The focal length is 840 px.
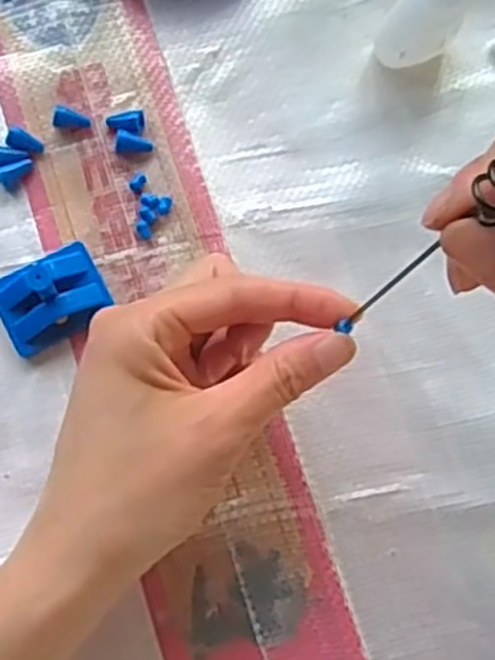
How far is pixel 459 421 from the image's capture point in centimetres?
35.6

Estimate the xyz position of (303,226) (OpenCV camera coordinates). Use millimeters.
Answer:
(23, -44, 361)

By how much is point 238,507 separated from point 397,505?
64 mm

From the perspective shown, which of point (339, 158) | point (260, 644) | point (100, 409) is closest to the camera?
point (100, 409)

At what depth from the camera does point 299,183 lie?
1.200 feet

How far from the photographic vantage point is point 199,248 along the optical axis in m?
0.35

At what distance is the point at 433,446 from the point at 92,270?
0.16 metres

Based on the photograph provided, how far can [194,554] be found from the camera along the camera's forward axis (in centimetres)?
33.4

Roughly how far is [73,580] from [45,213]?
16.0cm

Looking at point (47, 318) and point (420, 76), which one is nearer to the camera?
point (47, 318)

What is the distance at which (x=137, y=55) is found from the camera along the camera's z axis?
0.37m

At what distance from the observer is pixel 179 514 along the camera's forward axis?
276 mm

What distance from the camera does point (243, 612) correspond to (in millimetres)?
331

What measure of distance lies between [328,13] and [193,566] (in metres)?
0.25

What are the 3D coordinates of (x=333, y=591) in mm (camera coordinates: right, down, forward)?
(33, 101, 335)

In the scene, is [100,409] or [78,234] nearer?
[100,409]

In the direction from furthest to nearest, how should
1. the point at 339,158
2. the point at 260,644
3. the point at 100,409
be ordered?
the point at 339,158, the point at 260,644, the point at 100,409

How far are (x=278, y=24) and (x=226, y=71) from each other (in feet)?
0.11

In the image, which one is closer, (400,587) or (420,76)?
(400,587)

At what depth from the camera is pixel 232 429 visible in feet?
0.93

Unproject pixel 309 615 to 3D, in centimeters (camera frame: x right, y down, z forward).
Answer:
(2.3, 11.0, 33.4)

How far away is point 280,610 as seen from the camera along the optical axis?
0.33 meters

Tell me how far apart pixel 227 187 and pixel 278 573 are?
0.16 meters
